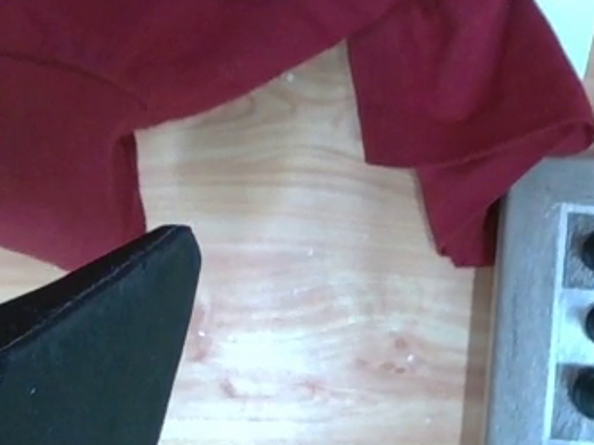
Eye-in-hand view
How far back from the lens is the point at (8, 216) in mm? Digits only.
186
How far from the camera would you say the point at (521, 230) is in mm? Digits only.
307
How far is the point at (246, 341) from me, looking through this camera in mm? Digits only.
354
